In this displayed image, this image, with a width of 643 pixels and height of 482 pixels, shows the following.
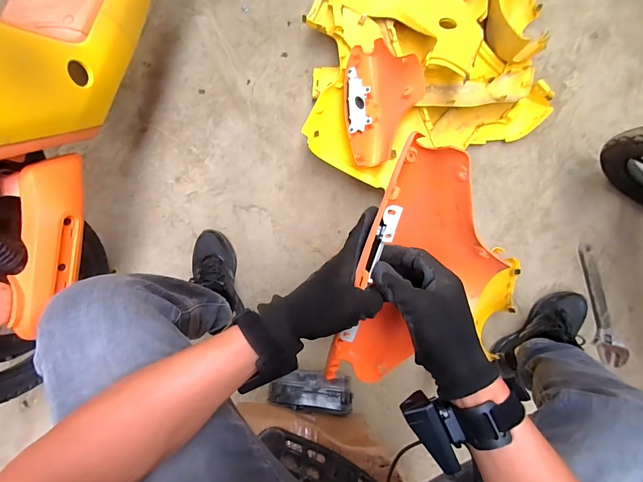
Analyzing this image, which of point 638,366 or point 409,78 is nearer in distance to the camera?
point 409,78

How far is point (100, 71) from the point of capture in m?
0.590

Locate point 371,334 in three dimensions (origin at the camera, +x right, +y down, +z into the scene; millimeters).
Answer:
(67, 126, 432)

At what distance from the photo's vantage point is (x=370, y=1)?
0.822 metres

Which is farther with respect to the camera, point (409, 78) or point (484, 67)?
point (484, 67)

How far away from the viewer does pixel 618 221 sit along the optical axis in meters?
0.855

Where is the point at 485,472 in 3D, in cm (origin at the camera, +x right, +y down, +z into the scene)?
(15.1, 21.3, 29.6)

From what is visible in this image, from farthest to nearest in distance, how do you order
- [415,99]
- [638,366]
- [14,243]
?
[638,366]
[415,99]
[14,243]

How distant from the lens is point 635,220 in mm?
857

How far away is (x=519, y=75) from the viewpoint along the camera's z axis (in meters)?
0.871

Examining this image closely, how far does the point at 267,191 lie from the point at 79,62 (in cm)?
43.7

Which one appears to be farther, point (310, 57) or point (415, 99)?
point (310, 57)

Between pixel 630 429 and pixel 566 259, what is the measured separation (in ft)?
2.047

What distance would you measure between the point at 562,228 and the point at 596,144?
0.261 m

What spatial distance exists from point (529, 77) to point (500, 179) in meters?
0.277

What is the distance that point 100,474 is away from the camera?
0.234 metres

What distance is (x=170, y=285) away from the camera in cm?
48.7

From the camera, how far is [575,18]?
0.955 meters

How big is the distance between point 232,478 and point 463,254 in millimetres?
351

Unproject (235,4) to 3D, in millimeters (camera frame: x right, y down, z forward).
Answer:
(-251, -691, 941)

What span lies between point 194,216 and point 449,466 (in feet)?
2.441

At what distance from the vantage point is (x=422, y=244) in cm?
40.9

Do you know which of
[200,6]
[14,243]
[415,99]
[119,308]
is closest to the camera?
[119,308]
